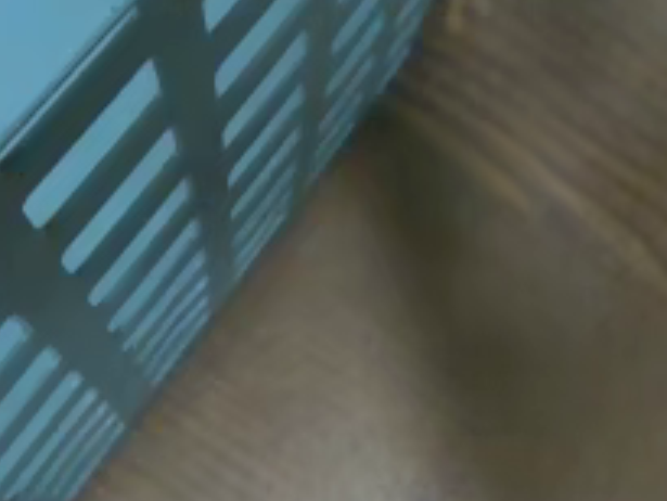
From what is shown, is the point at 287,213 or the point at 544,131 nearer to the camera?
the point at 287,213

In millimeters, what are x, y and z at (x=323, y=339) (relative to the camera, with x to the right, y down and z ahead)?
(-2, 30, 360)

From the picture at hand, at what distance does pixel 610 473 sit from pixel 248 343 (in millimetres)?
127

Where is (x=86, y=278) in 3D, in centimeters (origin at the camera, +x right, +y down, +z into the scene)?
(-4.0, 0.5, 19.4)

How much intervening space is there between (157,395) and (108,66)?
0.711 feet

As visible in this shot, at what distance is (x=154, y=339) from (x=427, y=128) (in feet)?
0.472

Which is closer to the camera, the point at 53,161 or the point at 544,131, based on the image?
the point at 53,161

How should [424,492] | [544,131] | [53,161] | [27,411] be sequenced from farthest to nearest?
[544,131]
[424,492]
[27,411]
[53,161]

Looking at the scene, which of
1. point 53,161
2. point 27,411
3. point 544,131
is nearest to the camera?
point 53,161

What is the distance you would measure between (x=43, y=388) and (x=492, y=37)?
0.768ft

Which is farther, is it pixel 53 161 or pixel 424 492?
pixel 424 492

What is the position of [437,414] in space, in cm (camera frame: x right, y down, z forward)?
(3.5, 5.5, 35.1)

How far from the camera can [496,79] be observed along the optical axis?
0.389 meters

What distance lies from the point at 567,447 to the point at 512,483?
0.073ft

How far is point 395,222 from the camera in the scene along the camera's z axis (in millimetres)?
372

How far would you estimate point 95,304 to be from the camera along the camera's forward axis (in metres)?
0.212

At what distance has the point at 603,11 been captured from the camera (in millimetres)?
399

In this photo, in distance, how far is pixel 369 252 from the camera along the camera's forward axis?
1.210 ft

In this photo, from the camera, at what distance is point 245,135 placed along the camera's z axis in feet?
0.759

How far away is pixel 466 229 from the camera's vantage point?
0.371m

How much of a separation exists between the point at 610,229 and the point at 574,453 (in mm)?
82

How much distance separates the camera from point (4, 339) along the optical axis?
6.99 inches

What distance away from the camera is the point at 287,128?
0.263m
